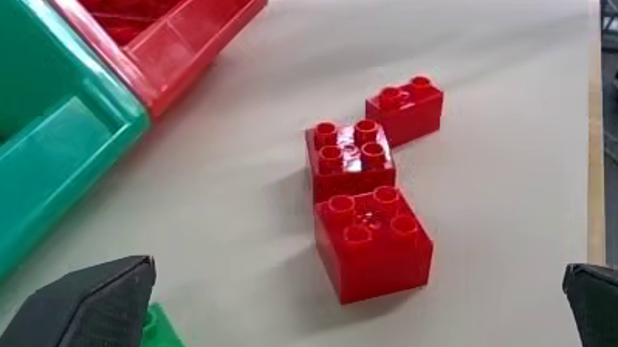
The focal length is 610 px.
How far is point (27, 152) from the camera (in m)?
0.199
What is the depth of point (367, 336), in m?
0.185
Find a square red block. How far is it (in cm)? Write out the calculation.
Location: (349, 155)
Endpoints: (309, 164), (389, 148)
Size in pixels = √((389 - 309)² + (164 - 148)²) = 82 px
Real size ≈ 3.0 cm
Distance = focal length · real size / size in pixels = 610 · 3.0 / 82 = 22.3 cm
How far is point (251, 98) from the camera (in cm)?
28.8
